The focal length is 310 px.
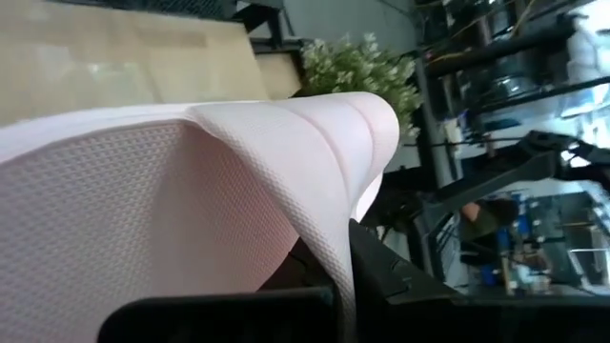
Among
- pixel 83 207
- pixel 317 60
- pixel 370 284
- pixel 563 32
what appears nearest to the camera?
pixel 370 284

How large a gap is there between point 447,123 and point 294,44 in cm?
75.4

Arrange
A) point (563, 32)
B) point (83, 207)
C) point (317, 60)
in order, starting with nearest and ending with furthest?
point (83, 207), point (317, 60), point (563, 32)

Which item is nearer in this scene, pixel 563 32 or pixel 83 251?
pixel 83 251

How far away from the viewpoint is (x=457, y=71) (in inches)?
41.06

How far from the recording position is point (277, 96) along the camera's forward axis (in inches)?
20.15

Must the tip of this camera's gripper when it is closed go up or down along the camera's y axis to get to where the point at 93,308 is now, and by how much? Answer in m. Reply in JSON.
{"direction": "down", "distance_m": 0.026}

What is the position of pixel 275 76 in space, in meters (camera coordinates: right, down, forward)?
(-0.053, -0.165, 0.519)

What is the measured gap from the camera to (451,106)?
104.6cm

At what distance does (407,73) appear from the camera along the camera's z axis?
0.385 meters

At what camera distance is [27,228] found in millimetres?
81

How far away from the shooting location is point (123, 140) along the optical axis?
0.289ft

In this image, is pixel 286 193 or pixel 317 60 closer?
pixel 286 193

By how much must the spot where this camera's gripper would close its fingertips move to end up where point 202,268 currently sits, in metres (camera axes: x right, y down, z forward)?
(-0.052, 0.019, 0.014)

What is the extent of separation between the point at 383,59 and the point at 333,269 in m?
0.364

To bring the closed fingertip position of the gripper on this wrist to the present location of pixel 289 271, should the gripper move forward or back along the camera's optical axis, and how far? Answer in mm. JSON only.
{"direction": "back", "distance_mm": 43}

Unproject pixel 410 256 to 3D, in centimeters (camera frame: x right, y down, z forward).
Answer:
(32.0, 25.7, 95.9)

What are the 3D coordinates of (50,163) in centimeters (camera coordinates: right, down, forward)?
(-6.7, -0.3, 7.9)

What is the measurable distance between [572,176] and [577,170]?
0.062ft

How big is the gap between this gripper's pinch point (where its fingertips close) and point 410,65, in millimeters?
348

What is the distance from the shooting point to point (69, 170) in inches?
3.25

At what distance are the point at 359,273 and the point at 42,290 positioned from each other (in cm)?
9.1

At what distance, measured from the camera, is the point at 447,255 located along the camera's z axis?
102.2 centimetres

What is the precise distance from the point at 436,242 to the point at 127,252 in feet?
3.242

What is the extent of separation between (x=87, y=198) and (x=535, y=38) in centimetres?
121.0

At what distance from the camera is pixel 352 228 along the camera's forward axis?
9.3 cm

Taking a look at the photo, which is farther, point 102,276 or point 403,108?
point 403,108
